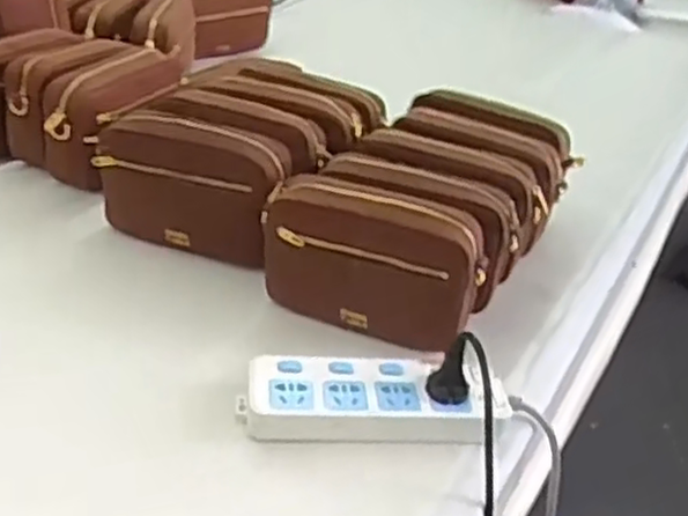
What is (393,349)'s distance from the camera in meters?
0.723

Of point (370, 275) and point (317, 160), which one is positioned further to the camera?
point (317, 160)

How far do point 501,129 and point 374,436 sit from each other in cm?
38.7

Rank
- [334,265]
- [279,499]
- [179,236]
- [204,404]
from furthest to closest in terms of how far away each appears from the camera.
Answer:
[179,236] > [334,265] > [204,404] > [279,499]

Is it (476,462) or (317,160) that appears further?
(317,160)

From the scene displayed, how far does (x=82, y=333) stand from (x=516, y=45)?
1193 mm

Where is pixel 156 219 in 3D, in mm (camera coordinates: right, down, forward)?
(-183, -38, 828)

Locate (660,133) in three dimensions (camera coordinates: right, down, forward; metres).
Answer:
(0.464, -0.182, 1.217)

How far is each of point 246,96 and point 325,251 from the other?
26.0 cm

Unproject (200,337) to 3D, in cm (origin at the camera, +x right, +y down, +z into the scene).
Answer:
(-12.1, 6.7, 71.5)

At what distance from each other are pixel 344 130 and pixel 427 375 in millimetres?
309

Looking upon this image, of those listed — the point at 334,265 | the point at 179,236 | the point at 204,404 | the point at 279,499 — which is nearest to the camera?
the point at 279,499

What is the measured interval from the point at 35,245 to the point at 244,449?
348mm

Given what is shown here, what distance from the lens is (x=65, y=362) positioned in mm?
660

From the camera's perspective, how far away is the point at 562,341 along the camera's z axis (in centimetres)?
77.8

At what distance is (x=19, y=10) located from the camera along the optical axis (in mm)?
1002

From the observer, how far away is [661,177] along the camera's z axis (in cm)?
109.3

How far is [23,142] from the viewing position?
3.085 feet

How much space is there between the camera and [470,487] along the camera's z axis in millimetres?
596

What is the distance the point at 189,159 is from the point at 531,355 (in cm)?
36.4

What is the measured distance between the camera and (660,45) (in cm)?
147.9

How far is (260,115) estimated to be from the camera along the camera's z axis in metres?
0.867
